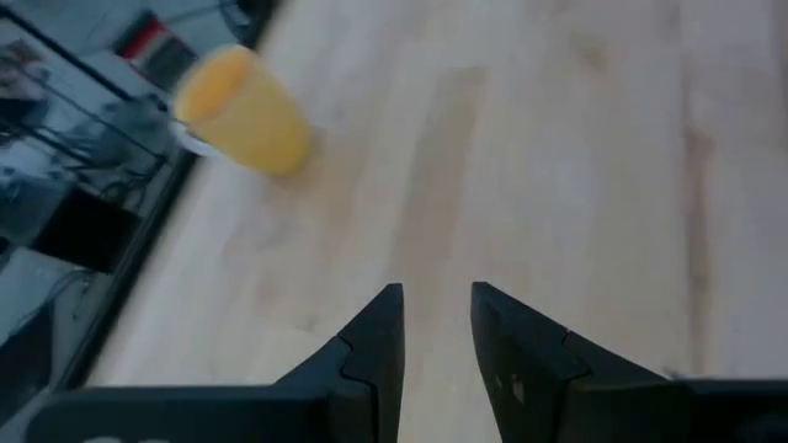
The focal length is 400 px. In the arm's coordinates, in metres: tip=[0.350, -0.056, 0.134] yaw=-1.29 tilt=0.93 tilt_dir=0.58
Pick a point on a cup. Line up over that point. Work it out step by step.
Cup: pixel (234, 106)
Going straight down, the gripper lands at: (513, 378)
Error right in the picture ≈ -0.174 m
Error up in the picture ≈ 0.203 m
Picture right, in the arm's axes = (cos(yaw), sin(yaw)) = (cos(-1.29), sin(-1.29)) = (0.277, -0.961)
Picture up, in the arm's axes = (-sin(yaw), cos(yaw)) = (0.961, 0.277)
Move = error right * picture right + error up * picture up = -0.174 * (0.277, -0.961) + 0.203 * (0.961, 0.277) = (0.147, 0.223) m
Target = tip + move = (0.350, -0.056) + (0.147, 0.223) = (0.497, 0.167) m
Length of the move = sqrt(0.147^2 + 0.223^2) = 0.267 m
Lined up already (within 0.02 m)? 0.267 >= 0.02, so no
